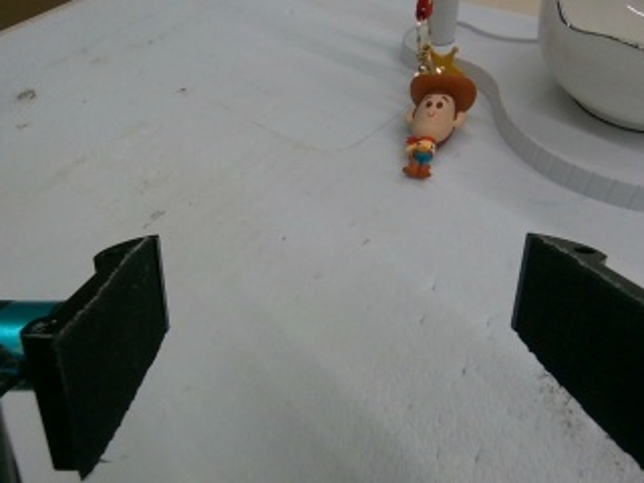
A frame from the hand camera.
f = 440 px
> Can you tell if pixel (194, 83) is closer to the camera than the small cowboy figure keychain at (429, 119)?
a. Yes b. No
b
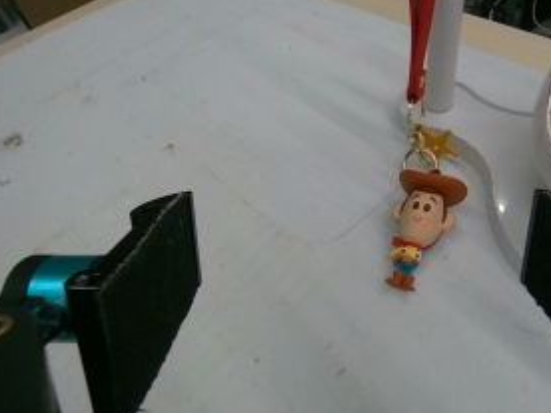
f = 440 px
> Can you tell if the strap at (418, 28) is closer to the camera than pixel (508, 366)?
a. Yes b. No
b
